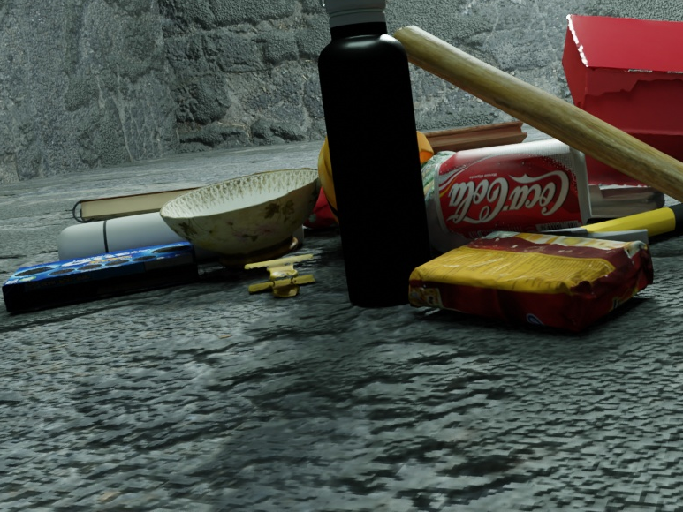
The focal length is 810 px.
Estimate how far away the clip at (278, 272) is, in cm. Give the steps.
Endpoints: (248, 290), (314, 279)
Physical size ≈ 5.1 cm
Apparent size = √((314 − 248)² + (290 − 279)²) = 67 px
Distance = focal length × physical size ÷ apparent size = 810 × 5.1 ÷ 67 = 61.7 cm
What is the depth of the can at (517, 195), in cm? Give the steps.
Endpoints: (426, 203), (588, 183)
Physical size ≈ 11.6 cm
Apparent size = √((588 − 426)² + (203 − 183)²) = 163 px
Distance = focal length × physical size ÷ apparent size = 810 × 11.6 ÷ 163 = 57.6 cm
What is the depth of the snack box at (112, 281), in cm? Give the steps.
Endpoints: (3, 293), (196, 259)
Physical size ≈ 17.0 cm
Apparent size = √((196 − 3)² + (293 − 259)²) = 196 px
Distance = focal length × physical size ÷ apparent size = 810 × 17.0 ÷ 196 = 70.3 cm
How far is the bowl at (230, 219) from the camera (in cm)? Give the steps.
Endpoints: (160, 216), (319, 182)
Physical size ≈ 14.6 cm
Apparent size = √((319 − 160)² + (216 − 182)²) = 163 px
Distance = focal length × physical size ÷ apparent size = 810 × 14.6 ÷ 163 = 72.6 cm
